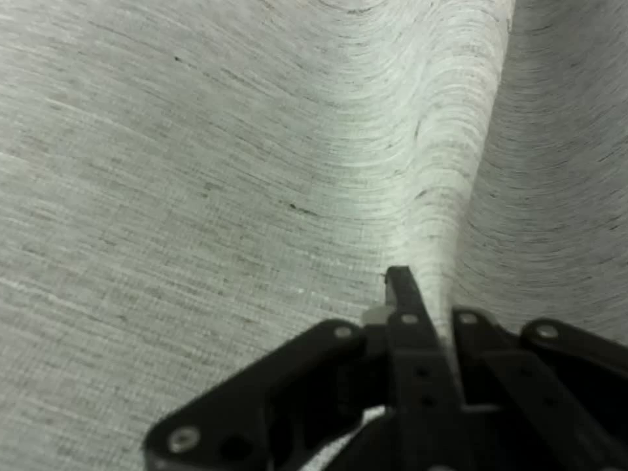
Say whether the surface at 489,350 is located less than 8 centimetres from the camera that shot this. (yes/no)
no
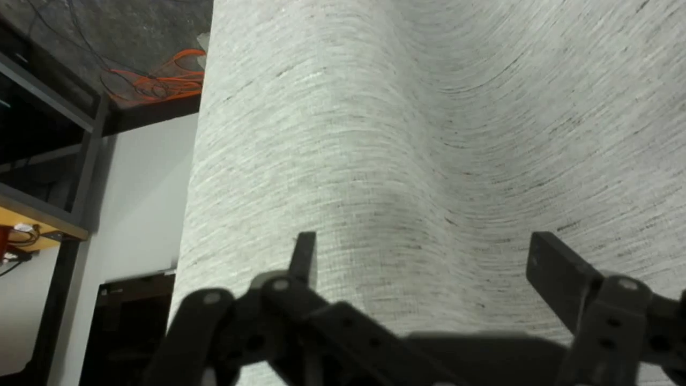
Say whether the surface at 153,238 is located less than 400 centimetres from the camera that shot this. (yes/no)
yes
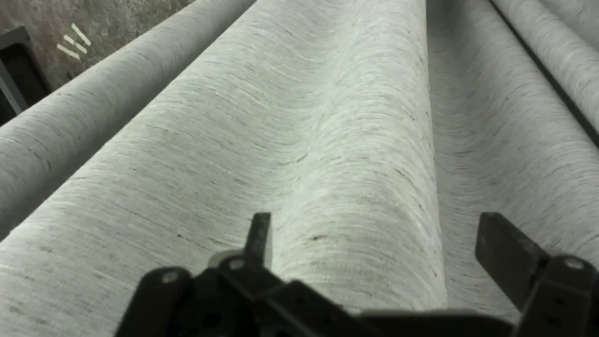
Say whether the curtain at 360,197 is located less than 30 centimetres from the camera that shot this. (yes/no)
yes
